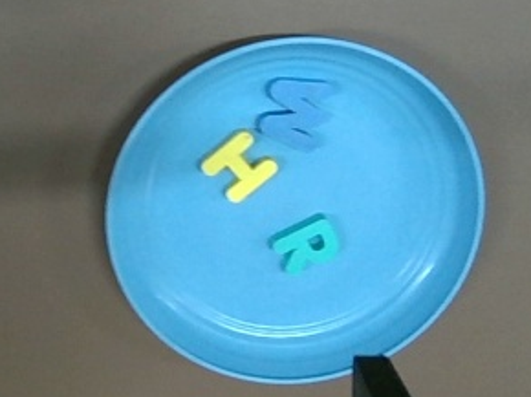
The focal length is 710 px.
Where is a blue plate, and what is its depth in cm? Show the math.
Position in the image: (295, 193)
Edges: (107, 209), (482, 209)
Size in pixels = 482 - 107 = 375 px
Real size: about 19.6 cm
Depth = focal length * real size / size in pixels = 710 * 19.6 / 375 = 37.1 cm
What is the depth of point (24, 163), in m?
0.382
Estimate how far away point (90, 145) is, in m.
0.380
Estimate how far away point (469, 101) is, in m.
0.380
